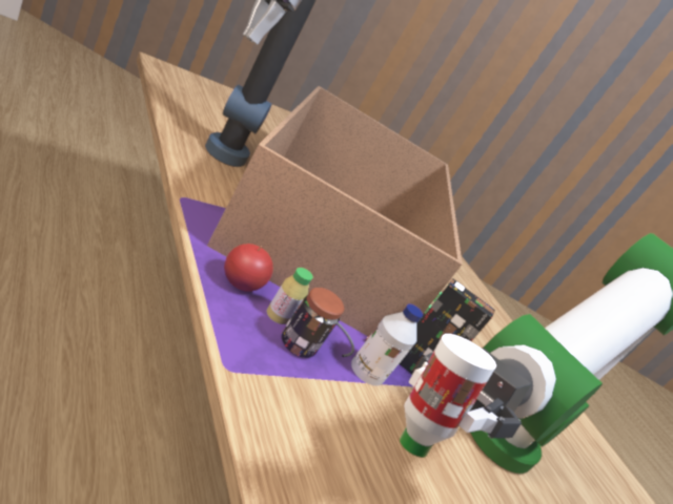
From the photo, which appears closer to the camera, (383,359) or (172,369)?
(383,359)

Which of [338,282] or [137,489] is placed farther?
[137,489]

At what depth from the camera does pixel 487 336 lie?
131.7 centimetres

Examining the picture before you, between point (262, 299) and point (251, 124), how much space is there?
0.49 meters

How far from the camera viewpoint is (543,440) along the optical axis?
90.2cm

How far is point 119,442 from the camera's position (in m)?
1.43

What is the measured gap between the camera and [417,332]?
999 millimetres

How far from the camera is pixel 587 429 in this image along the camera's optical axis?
120.5cm

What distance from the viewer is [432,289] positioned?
39.05 inches

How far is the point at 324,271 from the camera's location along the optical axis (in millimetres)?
1006

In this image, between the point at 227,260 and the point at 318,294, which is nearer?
the point at 318,294

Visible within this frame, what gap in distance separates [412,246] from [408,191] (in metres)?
0.60

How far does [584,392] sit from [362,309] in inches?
18.32

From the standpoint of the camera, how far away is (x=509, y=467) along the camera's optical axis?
0.94m

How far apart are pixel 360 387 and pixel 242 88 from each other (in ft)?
2.43

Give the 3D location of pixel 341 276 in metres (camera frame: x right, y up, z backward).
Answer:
(0.009, -0.044, -1.006)

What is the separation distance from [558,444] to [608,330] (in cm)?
47.9

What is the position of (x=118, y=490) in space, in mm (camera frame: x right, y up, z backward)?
(-519, -569, -1331)

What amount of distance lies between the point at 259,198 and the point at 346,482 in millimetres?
477

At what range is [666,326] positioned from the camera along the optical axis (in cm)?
80.6

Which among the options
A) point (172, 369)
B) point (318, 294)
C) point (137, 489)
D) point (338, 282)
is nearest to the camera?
point (318, 294)

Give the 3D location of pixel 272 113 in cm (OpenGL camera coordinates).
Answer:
(-20.5, 44.6, -180.8)

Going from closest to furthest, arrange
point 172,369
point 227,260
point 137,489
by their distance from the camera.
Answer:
point 227,260, point 137,489, point 172,369
